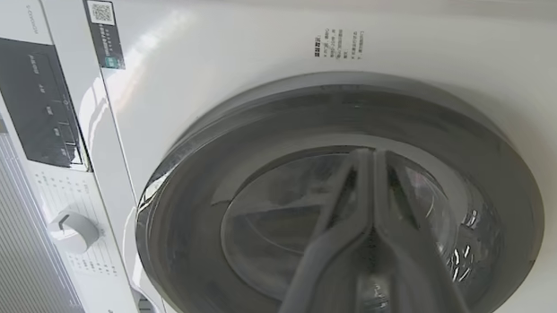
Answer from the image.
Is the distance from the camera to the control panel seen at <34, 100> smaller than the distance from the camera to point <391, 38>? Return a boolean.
false

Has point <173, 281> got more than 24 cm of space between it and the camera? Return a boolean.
true

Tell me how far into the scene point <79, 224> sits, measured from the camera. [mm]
Maybe 570 mm.

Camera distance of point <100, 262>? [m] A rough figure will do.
Approximately 0.63 m.

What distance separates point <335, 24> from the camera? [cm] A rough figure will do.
Point <335, 24> sits about 38 cm away.

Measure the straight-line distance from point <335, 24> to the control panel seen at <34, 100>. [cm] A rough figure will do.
About 31 cm.

